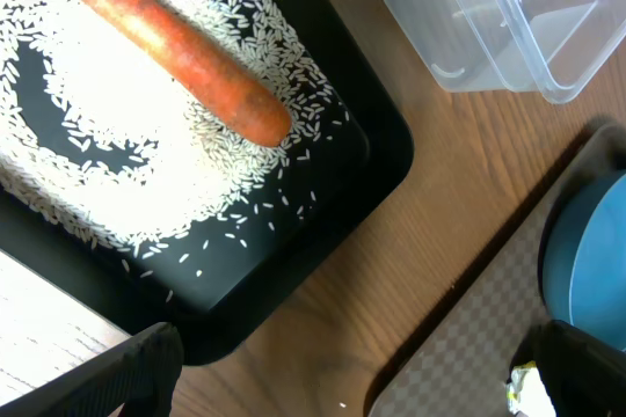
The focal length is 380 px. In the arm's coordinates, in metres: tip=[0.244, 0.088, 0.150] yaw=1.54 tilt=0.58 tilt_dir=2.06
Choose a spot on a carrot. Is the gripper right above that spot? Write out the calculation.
Carrot: at (186, 52)
Spot straight below the gripper: (231, 222)
Gap right in the image ≈ -0.023 m
Gap up in the image ≈ 0.091 m
Image right, in the arm's axes = (cos(yaw), sin(yaw)) = (cos(1.54), sin(1.54)) = (0.031, 1.000)
Image up, in the arm's axes = (-sin(yaw), cos(yaw)) = (-1.000, 0.031)
Move = gap right * image right + gap up * image up = -0.023 * (0.031, 1.000) + 0.091 * (-1.000, 0.031) = (-0.092, -0.020) m
Target = tip + move = (0.244, 0.088) + (-0.092, -0.020) = (0.152, 0.068) m
Distance to move = sqrt((-0.092)^2 + (-0.020)^2) = 0.094 m
Lined up (within 0.02 m)? 0.094 >= 0.02, so no
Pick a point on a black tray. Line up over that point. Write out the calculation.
Black tray: at (216, 308)
Spot straight below the gripper: (231, 222)
Gap right in the image ≈ -0.012 m
Gap up in the image ≈ -0.052 m
Image right, in the arm's axes = (cos(yaw), sin(yaw)) = (cos(1.54), sin(1.54)) = (0.031, 1.000)
Image up, in the arm's axes = (-sin(yaw), cos(yaw)) = (-1.000, 0.031)
Move = gap right * image right + gap up * image up = -0.012 * (0.031, 1.000) + (-0.052) * (-1.000, 0.031) = (0.052, -0.014) m
Target = tip + move = (0.244, 0.088) + (0.052, -0.014) = (0.296, 0.074) m
Distance to move = sqrt(0.052^2 + (-0.014)^2) = 0.054 m
Lined up already (within 0.02 m)? 0.054 >= 0.02, so no
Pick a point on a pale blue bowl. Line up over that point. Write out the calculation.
Pale blue bowl: at (610, 260)
Spot straight below the gripper: (231, 222)
Gap right in the image ≈ 0.413 m
Gap up in the image ≈ -0.080 m
Image right, in the arm's axes = (cos(yaw), sin(yaw)) = (cos(1.54), sin(1.54)) = (0.031, 1.000)
Image up, in the arm's axes = (-sin(yaw), cos(yaw)) = (-1.000, 0.031)
Move = gap right * image right + gap up * image up = 0.413 * (0.031, 1.000) + (-0.080) * (-1.000, 0.031) = (0.093, 0.411) m
Target = tip + move = (0.244, 0.088) + (0.093, 0.411) = (0.337, 0.499) m
Distance to move = sqrt(0.093^2 + 0.411^2) = 0.421 m
Lined up already (within 0.02 m)? 0.421 >= 0.02, so no
